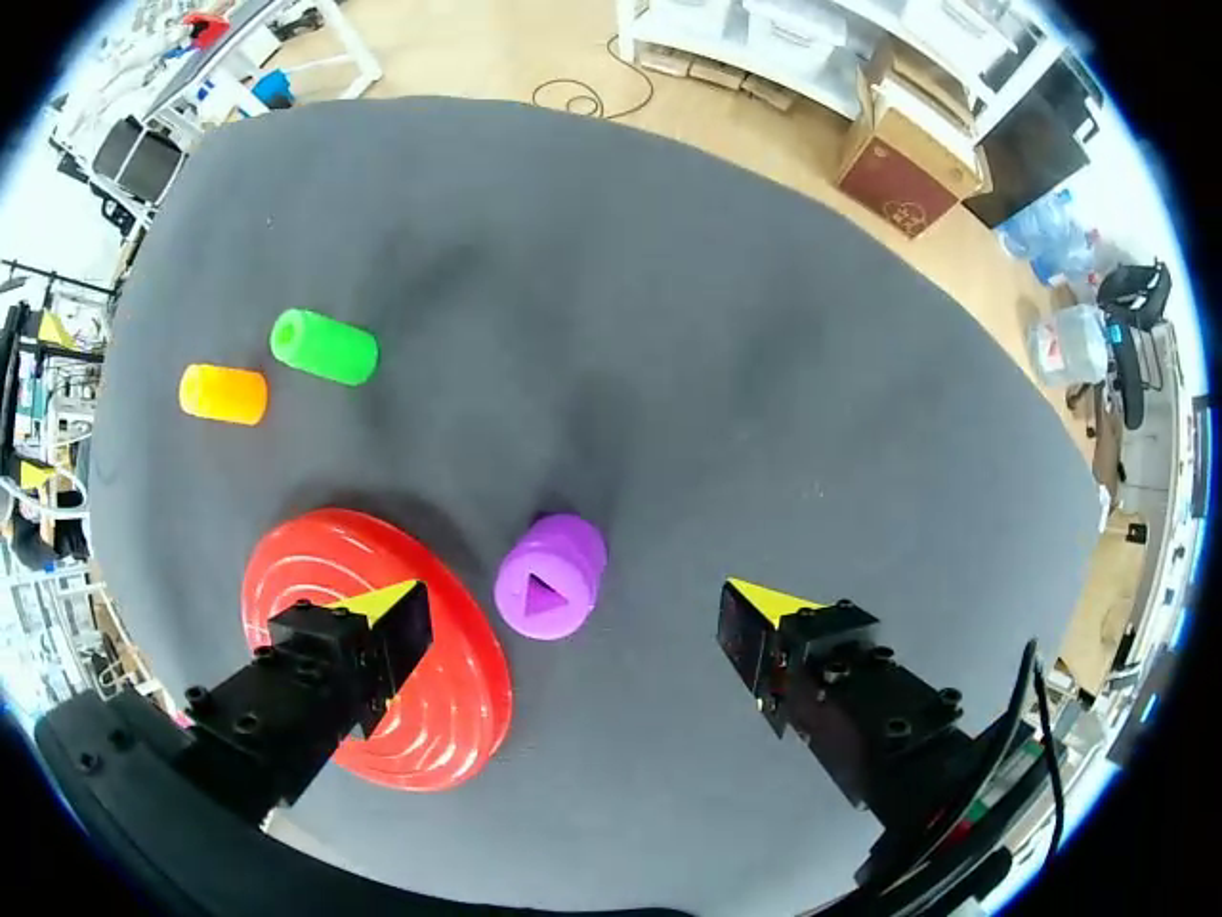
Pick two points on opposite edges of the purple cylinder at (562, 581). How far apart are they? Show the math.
True span ≈ 3.2 cm
Edge pixels: (508, 554), (597, 599)
Span in the image = √((597 − 508)² + (599 − 554)²) = 100 px
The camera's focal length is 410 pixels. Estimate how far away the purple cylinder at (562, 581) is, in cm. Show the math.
Distance = focal length × true span / span in the image = 410 × 3.2 / 100 = 13.1 cm
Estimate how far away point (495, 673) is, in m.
0.164
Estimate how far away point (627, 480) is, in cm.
16.7
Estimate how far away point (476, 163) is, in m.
0.175
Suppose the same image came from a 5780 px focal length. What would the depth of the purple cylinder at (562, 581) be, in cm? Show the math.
Distance = focal length × true span / span in the image = 5780 × 3.2 / 100 = 185.0 cm
